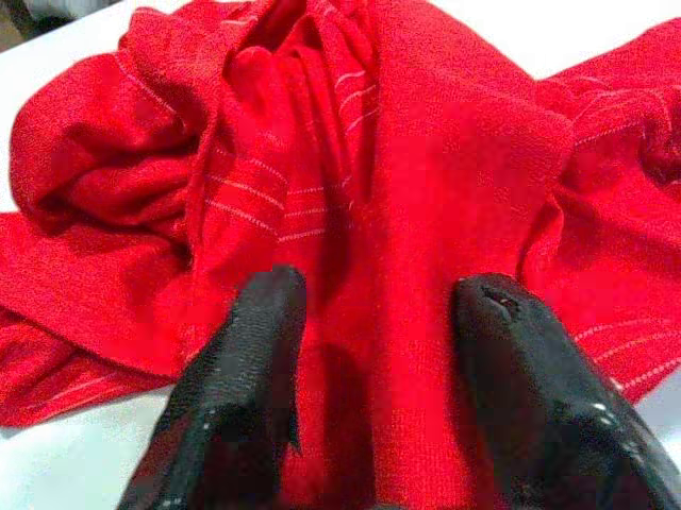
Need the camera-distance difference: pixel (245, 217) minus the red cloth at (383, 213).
2.7 cm
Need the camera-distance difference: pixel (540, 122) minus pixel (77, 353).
-2.5 cm
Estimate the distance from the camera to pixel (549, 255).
11.3 cm
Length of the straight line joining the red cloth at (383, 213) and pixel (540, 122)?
4.6 cm
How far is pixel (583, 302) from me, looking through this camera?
11.2 cm
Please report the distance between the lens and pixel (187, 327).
11.5 cm
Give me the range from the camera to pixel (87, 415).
12.1 cm
